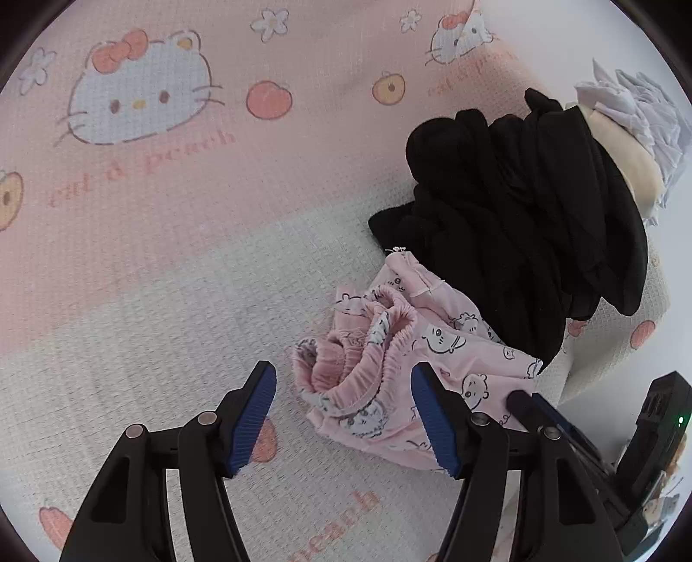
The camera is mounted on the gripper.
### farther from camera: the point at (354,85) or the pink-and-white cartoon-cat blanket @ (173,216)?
The more distant is the point at (354,85).

